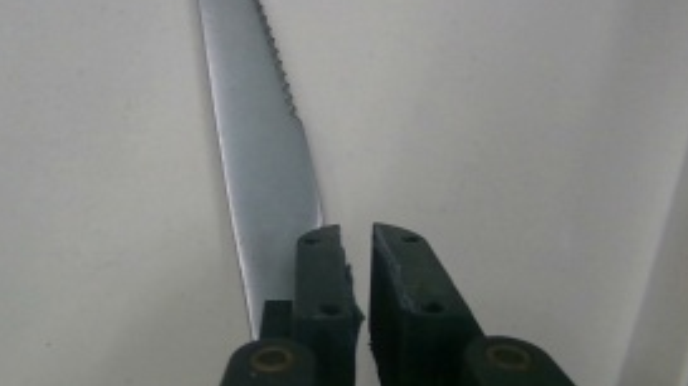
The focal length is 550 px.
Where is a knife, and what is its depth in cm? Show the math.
Location: (270, 177)
Edges: (217, 134), (299, 121)
Size in pixels = sqrt((299 - 217)^2 + (134 - 121)^2) = 83 px
Physical size ≈ 2.0 cm
Depth = focal length * physical size / size in pixels = 550 * 2.0 / 83 = 13.3 cm
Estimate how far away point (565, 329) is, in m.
0.138
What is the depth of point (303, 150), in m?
0.134
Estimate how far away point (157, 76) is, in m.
0.132
